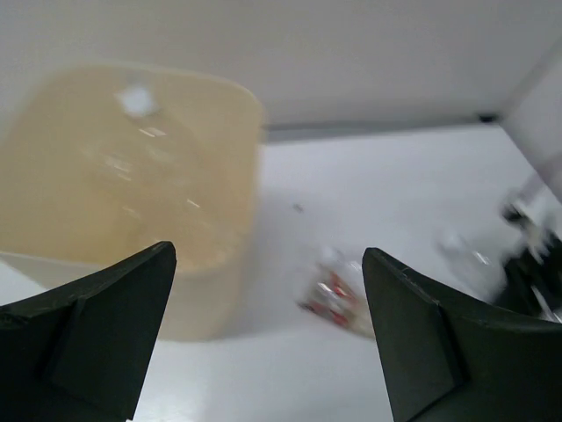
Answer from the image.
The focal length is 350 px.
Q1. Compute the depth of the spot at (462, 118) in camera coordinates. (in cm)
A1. From where the picture was taken, the spot at (462, 118) is about 77.9 centimetres away.

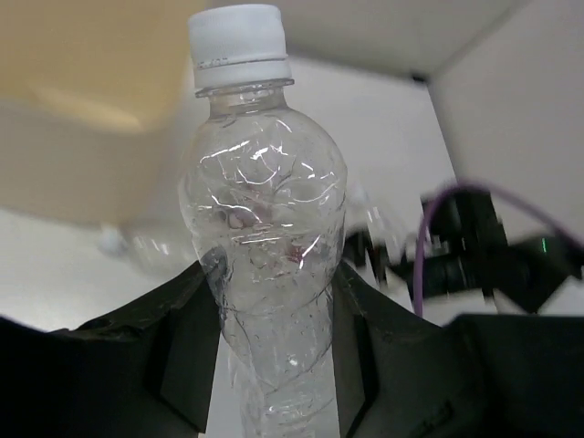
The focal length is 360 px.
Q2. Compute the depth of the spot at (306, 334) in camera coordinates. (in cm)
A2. From where the picture was taken, the spot at (306, 334) is about 13.6 centimetres away.

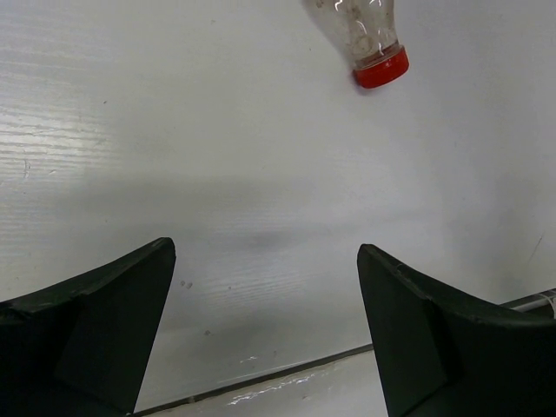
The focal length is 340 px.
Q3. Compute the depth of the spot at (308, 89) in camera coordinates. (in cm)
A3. From where the picture was taken, the spot at (308, 89) is about 26.7 centimetres away.

